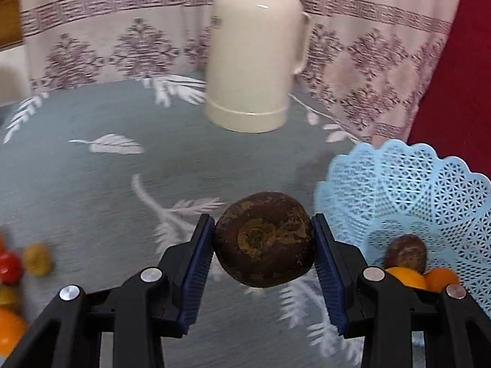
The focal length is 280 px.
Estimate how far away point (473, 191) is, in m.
0.239
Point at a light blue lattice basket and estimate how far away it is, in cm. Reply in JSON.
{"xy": [438, 190], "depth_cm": 26.5}
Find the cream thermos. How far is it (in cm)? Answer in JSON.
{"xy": [256, 39], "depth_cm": 31.9}
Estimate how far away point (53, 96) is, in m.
0.403
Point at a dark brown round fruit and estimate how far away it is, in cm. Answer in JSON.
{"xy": [264, 245], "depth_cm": 10.2}
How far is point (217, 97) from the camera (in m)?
0.370
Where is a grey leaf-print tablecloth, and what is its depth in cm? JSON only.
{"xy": [80, 181], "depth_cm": 25.7}
